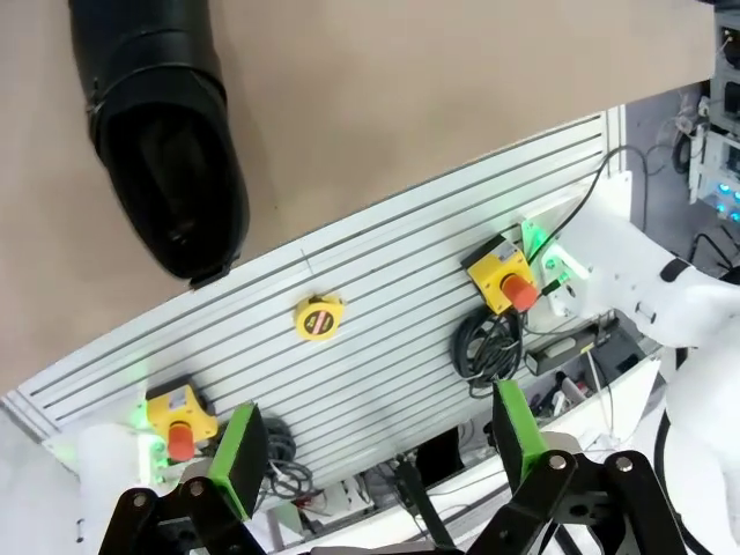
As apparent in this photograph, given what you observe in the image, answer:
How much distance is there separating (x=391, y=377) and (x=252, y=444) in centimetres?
56.3

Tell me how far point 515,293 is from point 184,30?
0.48m

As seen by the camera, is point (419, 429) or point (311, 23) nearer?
point (311, 23)

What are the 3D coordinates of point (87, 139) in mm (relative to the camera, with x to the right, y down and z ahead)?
(-198, -100, 231)

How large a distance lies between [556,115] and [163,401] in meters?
0.57

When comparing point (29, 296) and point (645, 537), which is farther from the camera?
point (29, 296)

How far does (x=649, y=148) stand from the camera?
168.1cm

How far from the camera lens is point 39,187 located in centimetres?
23.2

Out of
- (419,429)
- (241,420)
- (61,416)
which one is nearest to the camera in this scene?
(241,420)

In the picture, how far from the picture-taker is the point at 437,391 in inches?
29.23

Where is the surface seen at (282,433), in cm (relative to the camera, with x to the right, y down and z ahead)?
(-14.8, 24.1, 64.5)

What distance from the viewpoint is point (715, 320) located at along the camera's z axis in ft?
1.30

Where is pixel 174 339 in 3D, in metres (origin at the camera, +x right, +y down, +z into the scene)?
(-0.258, 0.071, 0.500)

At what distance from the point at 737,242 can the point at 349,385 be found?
3.49 m

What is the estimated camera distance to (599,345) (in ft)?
2.65

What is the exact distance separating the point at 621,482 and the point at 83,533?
1.925ft

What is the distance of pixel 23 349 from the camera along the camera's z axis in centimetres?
28.5

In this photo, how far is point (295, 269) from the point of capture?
1.669 feet

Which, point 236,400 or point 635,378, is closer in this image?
point 236,400

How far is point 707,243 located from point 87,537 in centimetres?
344.3

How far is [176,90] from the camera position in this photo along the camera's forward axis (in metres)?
0.16

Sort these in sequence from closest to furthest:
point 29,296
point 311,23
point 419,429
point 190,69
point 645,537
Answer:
point 645,537 < point 190,69 < point 311,23 < point 29,296 < point 419,429

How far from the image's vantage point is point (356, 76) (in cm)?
27.8
